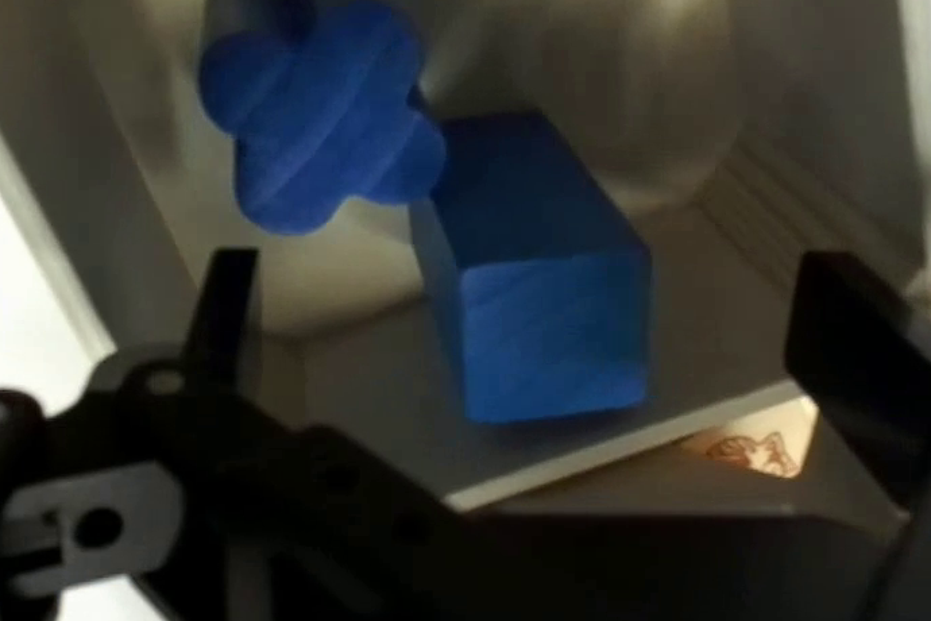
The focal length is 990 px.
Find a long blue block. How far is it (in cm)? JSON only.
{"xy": [533, 254], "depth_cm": 15.4}
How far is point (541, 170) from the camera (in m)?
0.180
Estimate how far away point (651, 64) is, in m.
0.203
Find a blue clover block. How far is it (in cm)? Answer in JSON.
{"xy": [311, 58], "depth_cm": 15.3}
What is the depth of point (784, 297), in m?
0.186
